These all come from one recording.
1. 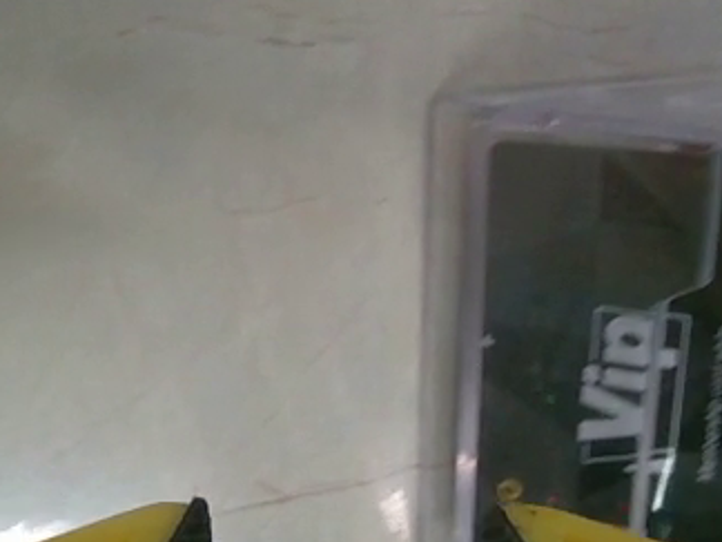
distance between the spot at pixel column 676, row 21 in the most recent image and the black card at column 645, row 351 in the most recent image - 77 millimetres.
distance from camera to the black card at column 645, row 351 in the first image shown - 152 millimetres.
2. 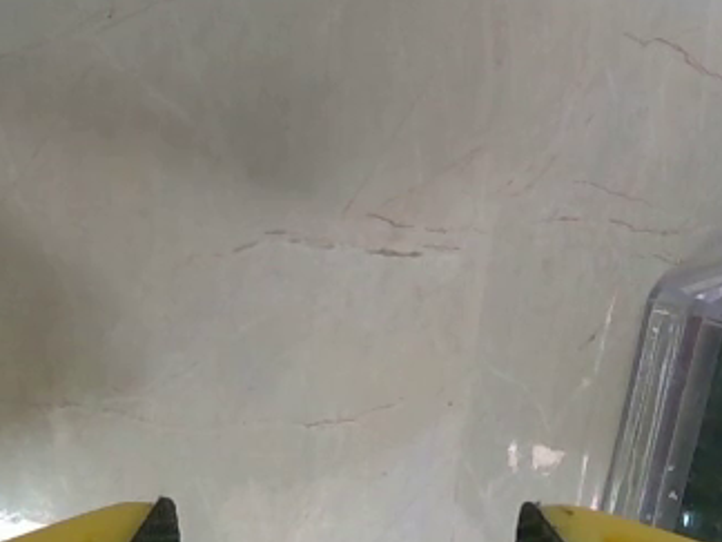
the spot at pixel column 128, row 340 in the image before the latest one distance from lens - 135 millimetres.
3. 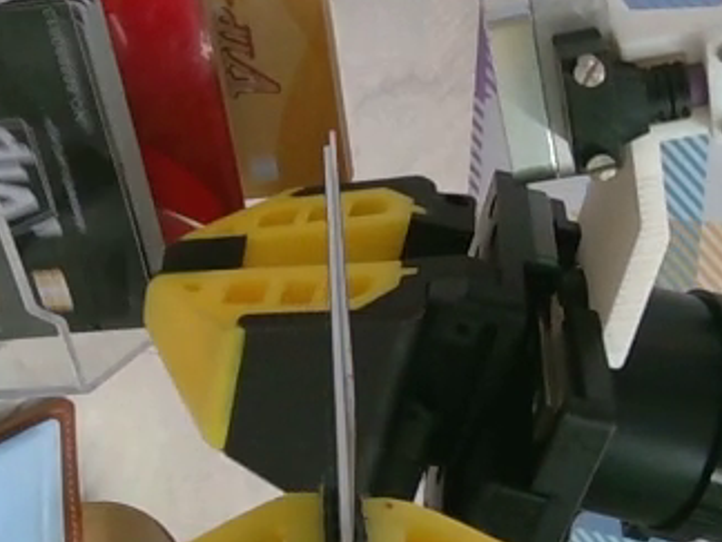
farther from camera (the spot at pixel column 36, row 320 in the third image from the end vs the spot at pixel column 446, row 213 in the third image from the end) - The spot at pixel column 446, row 213 in the third image from the end.
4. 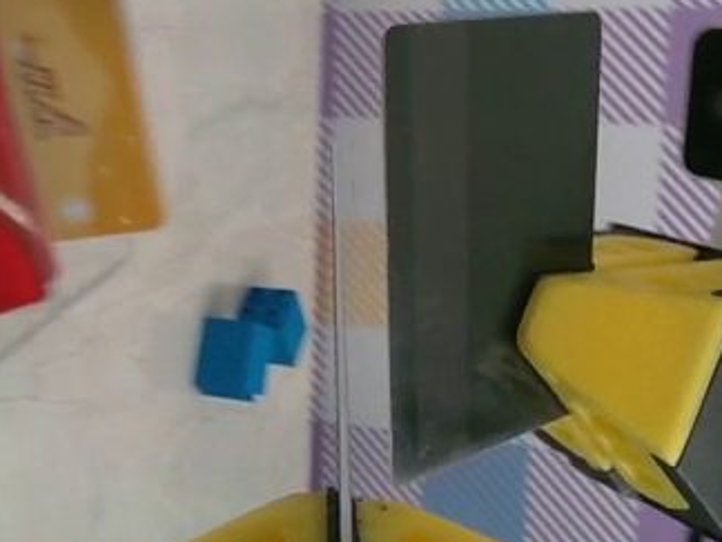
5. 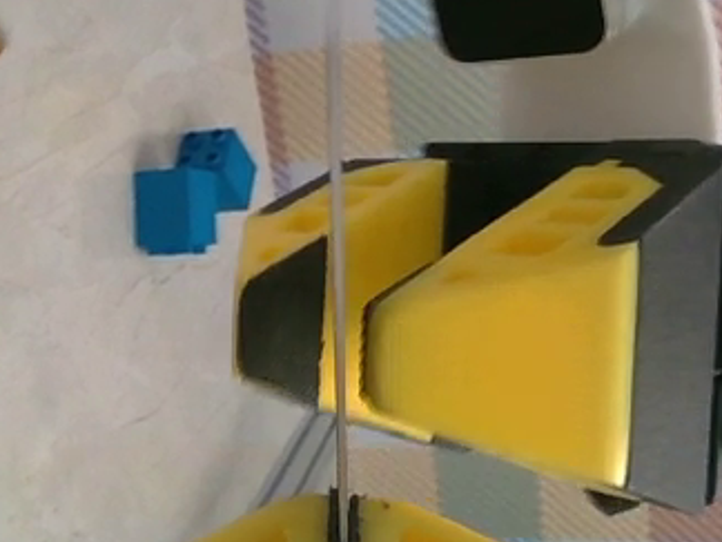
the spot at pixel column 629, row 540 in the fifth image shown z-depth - 744 millimetres.
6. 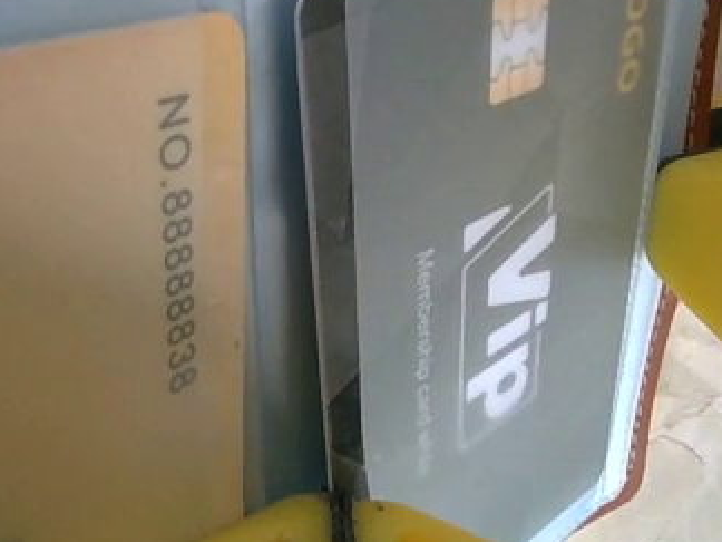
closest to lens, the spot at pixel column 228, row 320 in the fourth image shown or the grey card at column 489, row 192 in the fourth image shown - The grey card at column 489, row 192 in the fourth image shown.
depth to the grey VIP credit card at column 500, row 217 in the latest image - 92 millimetres.
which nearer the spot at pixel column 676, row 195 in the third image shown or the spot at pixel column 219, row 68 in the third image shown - The spot at pixel column 219, row 68 in the third image shown.
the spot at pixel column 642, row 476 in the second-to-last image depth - 126 millimetres.
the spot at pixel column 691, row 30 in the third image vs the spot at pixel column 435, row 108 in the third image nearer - The spot at pixel column 691, row 30 in the third image.
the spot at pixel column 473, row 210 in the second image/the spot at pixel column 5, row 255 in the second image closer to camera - The spot at pixel column 5, row 255 in the second image.
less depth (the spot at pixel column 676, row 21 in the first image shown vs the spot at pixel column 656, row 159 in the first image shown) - The spot at pixel column 656, row 159 in the first image shown.
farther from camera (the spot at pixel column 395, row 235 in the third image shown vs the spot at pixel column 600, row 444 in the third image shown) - The spot at pixel column 395, row 235 in the third image shown.
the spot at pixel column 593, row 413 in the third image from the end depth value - 178 millimetres.
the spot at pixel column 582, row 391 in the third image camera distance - 164 millimetres.
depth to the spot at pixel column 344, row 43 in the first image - 142 millimetres.
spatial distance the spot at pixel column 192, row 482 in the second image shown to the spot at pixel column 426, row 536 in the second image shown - 54 millimetres.
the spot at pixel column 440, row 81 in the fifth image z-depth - 664 millimetres.
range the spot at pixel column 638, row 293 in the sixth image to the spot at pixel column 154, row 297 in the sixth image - 78 millimetres.
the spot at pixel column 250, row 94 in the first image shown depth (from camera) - 135 millimetres.
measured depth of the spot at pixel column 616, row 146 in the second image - 151 millimetres.
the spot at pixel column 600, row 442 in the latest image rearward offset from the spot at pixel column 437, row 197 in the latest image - 47 millimetres.
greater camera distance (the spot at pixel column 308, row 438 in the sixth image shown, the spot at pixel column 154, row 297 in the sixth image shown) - The spot at pixel column 308, row 438 in the sixth image shown.
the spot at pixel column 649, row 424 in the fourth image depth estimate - 170 millimetres.
